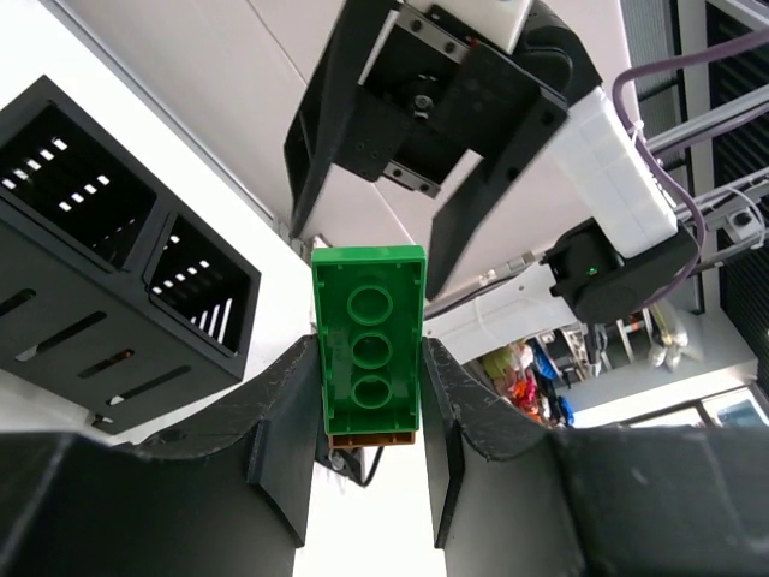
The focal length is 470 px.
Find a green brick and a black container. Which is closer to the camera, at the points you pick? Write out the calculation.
Green brick: at (369, 287), depth ≈ 12.9 cm
Black container: at (129, 301), depth ≈ 25.4 cm
Depths: 12.9 < 25.4
Answer: green brick
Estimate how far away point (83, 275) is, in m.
0.237
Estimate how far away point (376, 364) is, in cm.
14.2
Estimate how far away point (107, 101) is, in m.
0.489
